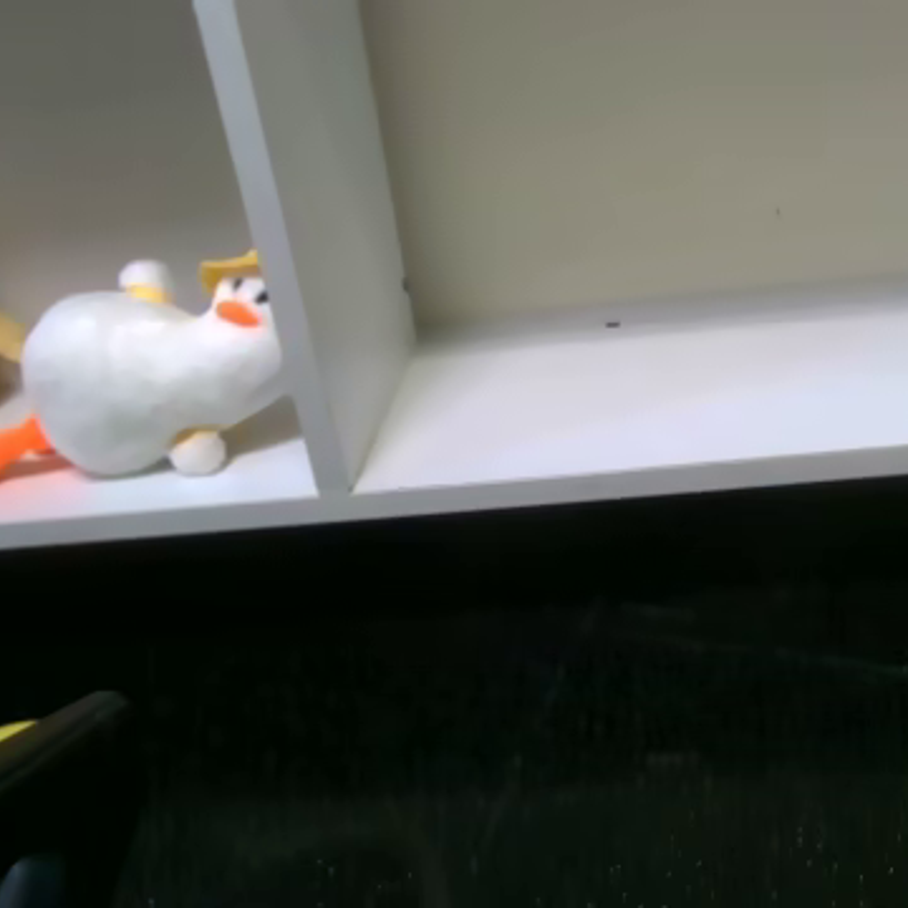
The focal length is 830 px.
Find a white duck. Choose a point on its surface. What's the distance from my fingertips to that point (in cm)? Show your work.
Where the fingertips would meet: at (537, 715), depth ≈ 9.9 cm
White duck: at (150, 377), depth ≈ 31.8 cm
Forward = object depth − fingertip depth = 31.8 − 9.9 = 21.9 cm
Right of the fingertips ≈ -14.9 cm
Down from the fingertips ≈ -6.3 cm
Straight-line distance = √(forward² + right² + down²) = √(21.9² + (-14.9)² + (-6.3)²) = 27.2 cm
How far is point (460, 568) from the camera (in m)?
0.420
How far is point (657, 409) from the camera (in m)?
0.346
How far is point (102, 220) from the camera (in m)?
0.430
